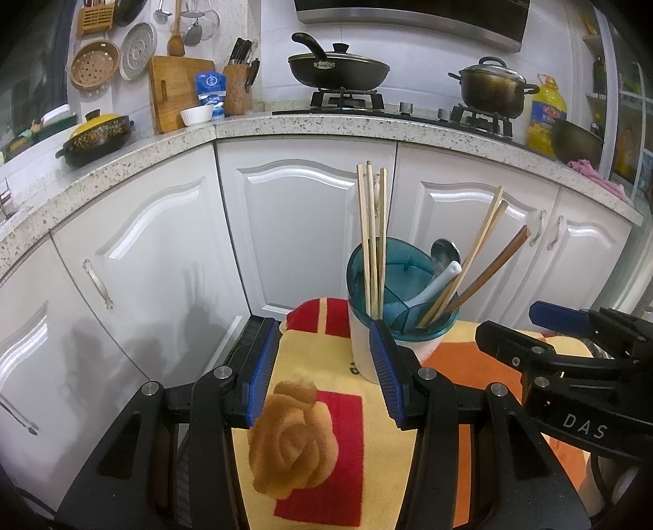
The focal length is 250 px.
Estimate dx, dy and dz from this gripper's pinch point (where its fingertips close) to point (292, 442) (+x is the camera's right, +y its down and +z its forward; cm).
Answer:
(-3.4, 15.7, 9.3)

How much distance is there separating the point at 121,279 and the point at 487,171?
2.568ft

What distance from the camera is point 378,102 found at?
0.662 m

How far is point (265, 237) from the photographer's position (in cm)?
71.2

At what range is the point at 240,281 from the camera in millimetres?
854

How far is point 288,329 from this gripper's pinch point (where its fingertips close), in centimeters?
24.0

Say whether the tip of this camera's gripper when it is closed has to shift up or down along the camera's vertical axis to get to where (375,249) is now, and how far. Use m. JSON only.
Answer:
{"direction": "up", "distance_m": 0.053}

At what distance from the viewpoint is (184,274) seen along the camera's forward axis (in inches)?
21.60

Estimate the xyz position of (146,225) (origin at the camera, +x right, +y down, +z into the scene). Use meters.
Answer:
(-0.350, -0.081, 0.405)

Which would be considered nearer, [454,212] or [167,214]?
[167,214]

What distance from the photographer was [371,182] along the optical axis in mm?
246

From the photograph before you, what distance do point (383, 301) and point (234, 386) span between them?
0.766 ft

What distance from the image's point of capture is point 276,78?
0.885m

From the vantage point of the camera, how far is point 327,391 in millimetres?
277

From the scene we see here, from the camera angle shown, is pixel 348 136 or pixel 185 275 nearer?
pixel 348 136

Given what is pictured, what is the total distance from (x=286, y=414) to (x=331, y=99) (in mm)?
817

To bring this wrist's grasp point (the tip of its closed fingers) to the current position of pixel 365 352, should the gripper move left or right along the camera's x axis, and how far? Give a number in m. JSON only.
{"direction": "right", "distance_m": 0.045}

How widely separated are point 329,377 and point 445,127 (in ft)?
1.694

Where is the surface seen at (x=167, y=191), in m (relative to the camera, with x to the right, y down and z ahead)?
(-0.330, -0.159, 0.444)

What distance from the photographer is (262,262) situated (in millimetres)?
774

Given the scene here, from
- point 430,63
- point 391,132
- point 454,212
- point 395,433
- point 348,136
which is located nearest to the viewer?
point 395,433

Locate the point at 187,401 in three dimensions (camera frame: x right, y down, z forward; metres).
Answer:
(-0.045, 0.045, 0.066)

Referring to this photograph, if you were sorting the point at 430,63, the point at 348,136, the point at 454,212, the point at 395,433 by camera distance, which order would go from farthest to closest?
the point at 430,63
the point at 454,212
the point at 348,136
the point at 395,433

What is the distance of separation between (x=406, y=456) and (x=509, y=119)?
1197 millimetres

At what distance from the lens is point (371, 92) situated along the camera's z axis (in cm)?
64.1

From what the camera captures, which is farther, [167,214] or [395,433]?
[167,214]

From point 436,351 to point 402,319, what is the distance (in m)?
0.106
